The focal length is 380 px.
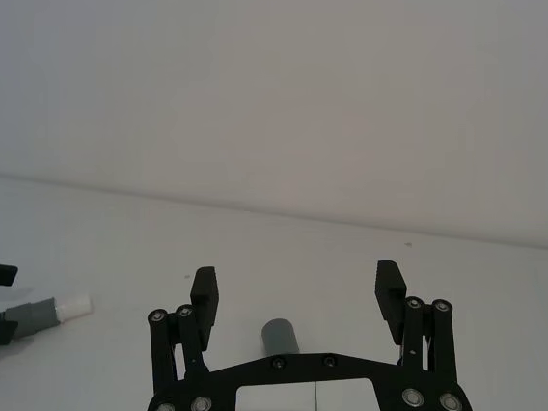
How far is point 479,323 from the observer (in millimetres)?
363

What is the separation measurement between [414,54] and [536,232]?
28.9 cm

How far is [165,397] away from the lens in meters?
0.108

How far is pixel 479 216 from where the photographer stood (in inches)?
19.34

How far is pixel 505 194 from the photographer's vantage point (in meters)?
0.469

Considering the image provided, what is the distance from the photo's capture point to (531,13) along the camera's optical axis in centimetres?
37.0

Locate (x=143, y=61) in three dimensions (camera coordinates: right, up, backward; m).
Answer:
(-0.166, 0.184, -0.479)

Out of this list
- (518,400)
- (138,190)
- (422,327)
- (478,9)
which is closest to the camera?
(422,327)

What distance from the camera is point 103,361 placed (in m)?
0.317

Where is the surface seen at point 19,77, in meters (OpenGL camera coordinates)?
(-0.355, 0.179, -0.527)

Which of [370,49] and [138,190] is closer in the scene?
[370,49]

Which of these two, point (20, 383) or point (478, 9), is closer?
point (20, 383)

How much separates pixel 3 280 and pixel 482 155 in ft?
1.679

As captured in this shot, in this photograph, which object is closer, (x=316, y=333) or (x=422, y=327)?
(x=422, y=327)

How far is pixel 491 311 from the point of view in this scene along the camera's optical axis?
1.240 feet

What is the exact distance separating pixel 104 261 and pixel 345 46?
36.7 cm

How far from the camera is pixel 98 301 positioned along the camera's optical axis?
1.246ft

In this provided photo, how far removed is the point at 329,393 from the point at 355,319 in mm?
92

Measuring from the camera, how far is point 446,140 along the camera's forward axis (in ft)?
1.479

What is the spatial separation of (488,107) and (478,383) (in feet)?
0.963

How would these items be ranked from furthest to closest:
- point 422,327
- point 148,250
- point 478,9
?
point 148,250
point 478,9
point 422,327

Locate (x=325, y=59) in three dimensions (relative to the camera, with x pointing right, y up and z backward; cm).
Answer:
(6.0, 16.9, -43.2)

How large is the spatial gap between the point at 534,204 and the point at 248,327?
38.9 cm
